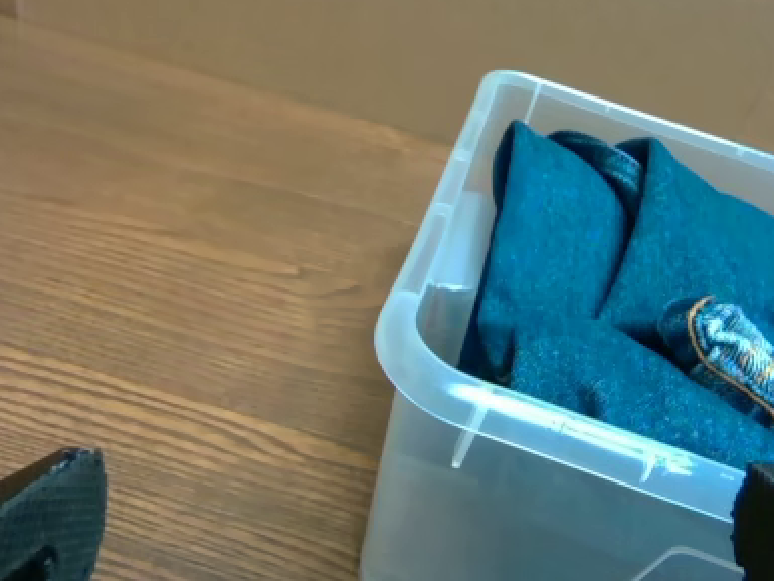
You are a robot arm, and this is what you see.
Please give the horizontal and the vertical move that line up the jaws with the container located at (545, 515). I need it in m. Roughly is fine. Leave out the unit. Use signs: + is left and down. -0.04, 0.07
How much more forward travel do the fingers need to be level with the blue cloth located at (622, 242), in m? Roughly is fine. Leave out the unit. 0.16
Which way should I jog the tool to line it up with the blue cloth located at (622, 242), left or right? right
How far is the container from where the picture was taken, in m? Roughly is fine. Leave out the unit. 0.18
